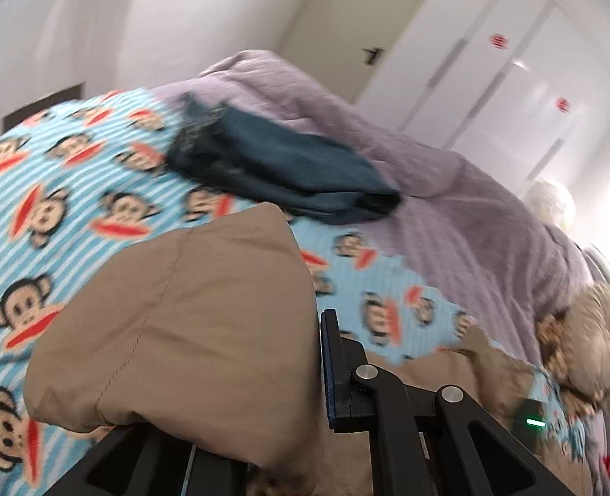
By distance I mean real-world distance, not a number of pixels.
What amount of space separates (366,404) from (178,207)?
0.30 m

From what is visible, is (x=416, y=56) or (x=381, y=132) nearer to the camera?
(x=381, y=132)

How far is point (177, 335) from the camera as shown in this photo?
8.1 centimetres

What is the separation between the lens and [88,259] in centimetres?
20.1

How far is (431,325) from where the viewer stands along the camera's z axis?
0.40m

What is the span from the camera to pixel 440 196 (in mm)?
833

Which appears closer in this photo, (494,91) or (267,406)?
(267,406)

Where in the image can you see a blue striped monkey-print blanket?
(39, 219)

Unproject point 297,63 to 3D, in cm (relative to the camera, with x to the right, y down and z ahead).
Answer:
(-7.7, -173.3, 217.7)

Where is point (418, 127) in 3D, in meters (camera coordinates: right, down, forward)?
(0.848, -0.905, 1.811)

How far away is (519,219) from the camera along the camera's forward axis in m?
0.69

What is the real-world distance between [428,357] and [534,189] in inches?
82.45

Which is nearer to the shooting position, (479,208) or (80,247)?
(80,247)

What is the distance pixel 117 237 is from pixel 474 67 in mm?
2201

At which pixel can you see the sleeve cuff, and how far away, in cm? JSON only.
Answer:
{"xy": [191, 321], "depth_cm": 8.7}

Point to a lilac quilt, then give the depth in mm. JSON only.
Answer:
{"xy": [463, 210], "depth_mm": 792}

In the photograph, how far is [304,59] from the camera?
213.0cm

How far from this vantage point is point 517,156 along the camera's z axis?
163.2 centimetres

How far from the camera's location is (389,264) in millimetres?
433

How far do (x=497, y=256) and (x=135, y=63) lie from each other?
1773mm
